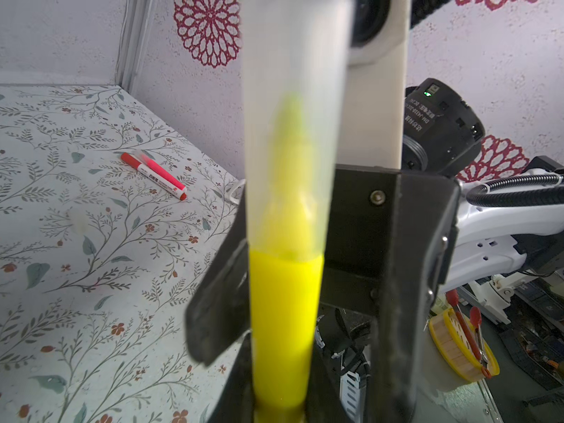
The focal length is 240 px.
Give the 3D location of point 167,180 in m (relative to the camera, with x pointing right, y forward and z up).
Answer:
(-0.239, 0.492, 0.061)

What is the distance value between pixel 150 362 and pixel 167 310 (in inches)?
2.57

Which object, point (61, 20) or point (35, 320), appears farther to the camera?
point (61, 20)

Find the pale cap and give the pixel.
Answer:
(292, 109)

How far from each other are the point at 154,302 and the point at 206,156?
0.417 metres

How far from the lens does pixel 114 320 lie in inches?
11.76

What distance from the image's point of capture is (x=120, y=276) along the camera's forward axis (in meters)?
0.336

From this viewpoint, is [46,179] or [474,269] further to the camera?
[46,179]

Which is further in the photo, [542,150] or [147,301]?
[542,150]

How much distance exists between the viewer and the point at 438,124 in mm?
158

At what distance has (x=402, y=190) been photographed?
0.092 meters

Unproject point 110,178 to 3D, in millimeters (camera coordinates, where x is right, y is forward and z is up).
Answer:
(-315, 435, 56)

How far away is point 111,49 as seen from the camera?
624 mm

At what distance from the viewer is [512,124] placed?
1.647 ft

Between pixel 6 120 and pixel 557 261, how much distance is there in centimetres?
84.3

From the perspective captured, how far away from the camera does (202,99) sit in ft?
2.212

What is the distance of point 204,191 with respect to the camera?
0.559 metres

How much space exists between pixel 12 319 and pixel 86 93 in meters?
0.511
